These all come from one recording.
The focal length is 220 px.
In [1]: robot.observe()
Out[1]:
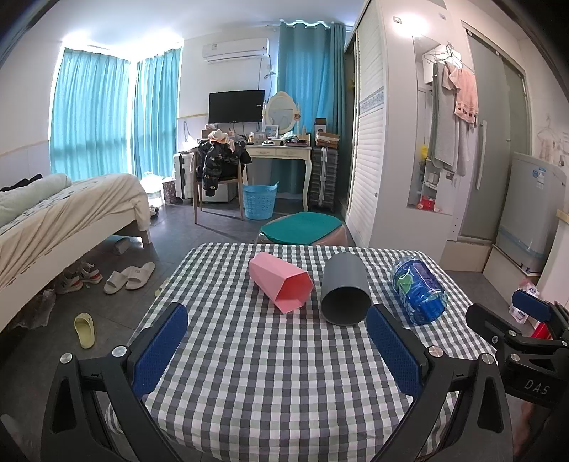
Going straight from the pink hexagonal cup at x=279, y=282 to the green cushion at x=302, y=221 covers 0.5 m.
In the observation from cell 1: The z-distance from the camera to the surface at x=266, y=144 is 2.2 m.
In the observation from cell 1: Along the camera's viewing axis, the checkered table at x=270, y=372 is 0.2 m out.
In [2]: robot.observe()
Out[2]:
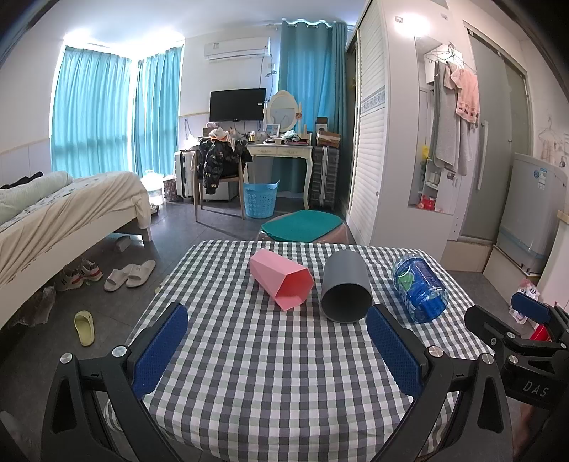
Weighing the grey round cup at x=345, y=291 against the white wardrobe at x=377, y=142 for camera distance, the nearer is the grey round cup.
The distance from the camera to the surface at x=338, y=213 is 2.3 m.
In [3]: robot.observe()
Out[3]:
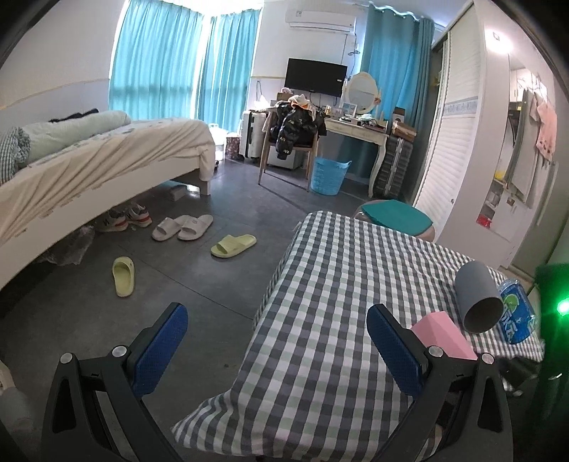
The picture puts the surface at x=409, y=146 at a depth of 1.7 m.
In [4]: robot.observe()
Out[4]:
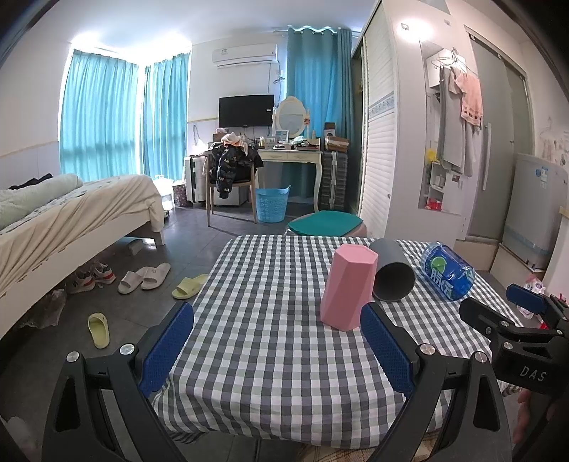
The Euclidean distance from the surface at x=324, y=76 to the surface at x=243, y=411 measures 3.0 m.
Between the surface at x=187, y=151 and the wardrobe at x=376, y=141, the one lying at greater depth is the surface at x=187, y=151.
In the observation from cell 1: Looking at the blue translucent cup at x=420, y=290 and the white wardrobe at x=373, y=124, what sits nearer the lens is the blue translucent cup.
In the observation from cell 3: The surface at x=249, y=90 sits 2.5 m from the camera.
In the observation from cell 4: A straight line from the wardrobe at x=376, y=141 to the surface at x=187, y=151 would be 2.6 m long.
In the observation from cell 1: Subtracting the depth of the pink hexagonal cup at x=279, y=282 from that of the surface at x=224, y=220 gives 1.8 m.
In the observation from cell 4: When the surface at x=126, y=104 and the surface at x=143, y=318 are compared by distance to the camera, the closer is the surface at x=143, y=318.
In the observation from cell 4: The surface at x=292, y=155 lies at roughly 2.2 m from the camera.
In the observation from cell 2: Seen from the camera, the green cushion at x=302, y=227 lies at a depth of 0.7 m.
